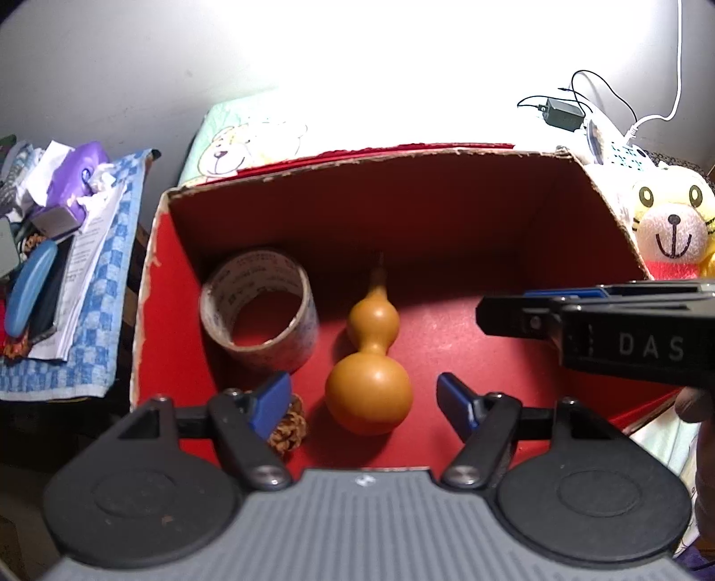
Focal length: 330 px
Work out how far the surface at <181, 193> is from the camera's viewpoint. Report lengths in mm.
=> 179 millimeters
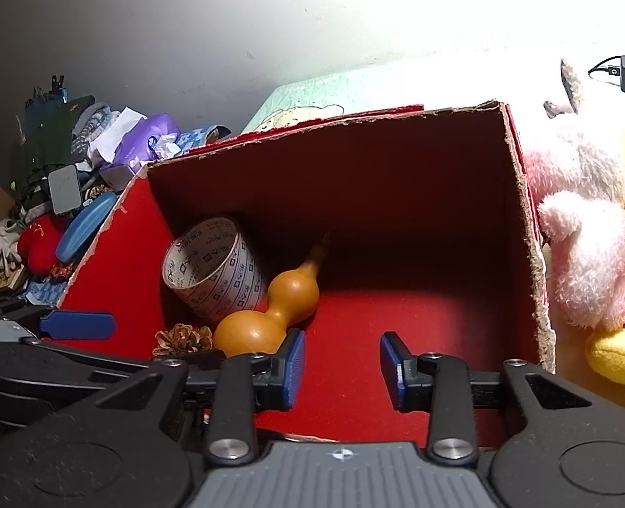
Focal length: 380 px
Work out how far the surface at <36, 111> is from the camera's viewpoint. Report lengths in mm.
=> 819 millimeters
